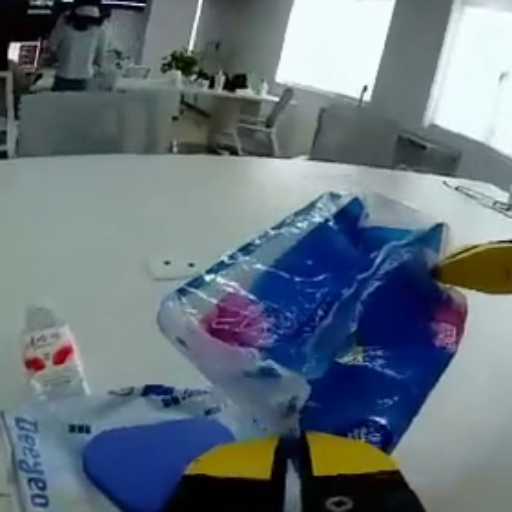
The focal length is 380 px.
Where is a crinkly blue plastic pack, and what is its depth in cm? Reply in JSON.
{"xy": [325, 328], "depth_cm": 14.2}
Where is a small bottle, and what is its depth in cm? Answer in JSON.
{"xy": [53, 365], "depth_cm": 24.3}
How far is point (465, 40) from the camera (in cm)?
234.2
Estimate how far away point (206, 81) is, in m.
3.246
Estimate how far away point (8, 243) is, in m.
0.454
